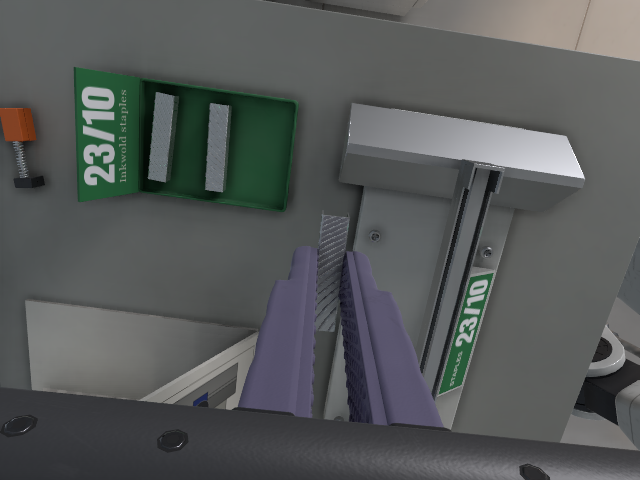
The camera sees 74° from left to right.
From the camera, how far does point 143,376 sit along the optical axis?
362 millimetres

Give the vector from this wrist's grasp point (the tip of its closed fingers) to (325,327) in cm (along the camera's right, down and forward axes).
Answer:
(-0.2, 2.9, 0.5)

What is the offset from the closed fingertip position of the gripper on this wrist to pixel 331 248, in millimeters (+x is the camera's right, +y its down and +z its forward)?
(1, -12, -7)

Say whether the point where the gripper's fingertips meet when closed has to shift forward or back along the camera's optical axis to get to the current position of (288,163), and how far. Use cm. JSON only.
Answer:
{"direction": "forward", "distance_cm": 9.9}

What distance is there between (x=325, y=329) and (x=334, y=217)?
0.192ft

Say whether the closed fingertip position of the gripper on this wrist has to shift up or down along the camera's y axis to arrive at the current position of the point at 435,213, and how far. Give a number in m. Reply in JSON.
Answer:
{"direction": "up", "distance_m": 0.035}

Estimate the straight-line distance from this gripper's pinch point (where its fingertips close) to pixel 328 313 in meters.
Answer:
0.02

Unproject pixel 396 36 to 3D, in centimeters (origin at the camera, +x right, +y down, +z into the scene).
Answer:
(5.1, -13.7, 28.3)

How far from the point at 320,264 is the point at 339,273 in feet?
0.03

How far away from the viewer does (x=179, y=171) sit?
310mm

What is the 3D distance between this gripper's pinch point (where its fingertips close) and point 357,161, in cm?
9.1

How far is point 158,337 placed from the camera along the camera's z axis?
1.149 ft

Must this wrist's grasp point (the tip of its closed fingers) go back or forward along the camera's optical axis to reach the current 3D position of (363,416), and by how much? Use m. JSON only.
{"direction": "back", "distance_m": 0.107}

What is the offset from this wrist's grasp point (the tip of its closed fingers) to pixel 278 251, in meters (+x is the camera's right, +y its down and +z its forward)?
(-0.037, -0.007, 0.122)

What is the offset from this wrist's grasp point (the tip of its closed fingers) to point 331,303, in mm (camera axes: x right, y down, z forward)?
(1, 16, 1)

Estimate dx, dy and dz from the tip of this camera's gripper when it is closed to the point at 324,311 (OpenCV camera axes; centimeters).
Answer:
(-0.2, 2.0, 0.3)

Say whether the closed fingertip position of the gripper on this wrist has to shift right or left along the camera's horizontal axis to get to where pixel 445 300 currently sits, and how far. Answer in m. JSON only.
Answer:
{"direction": "right", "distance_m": 0.072}

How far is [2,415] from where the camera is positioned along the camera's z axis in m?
0.07

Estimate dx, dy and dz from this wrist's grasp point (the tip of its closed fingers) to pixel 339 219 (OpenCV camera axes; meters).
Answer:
(0.005, -0.025, -0.011)
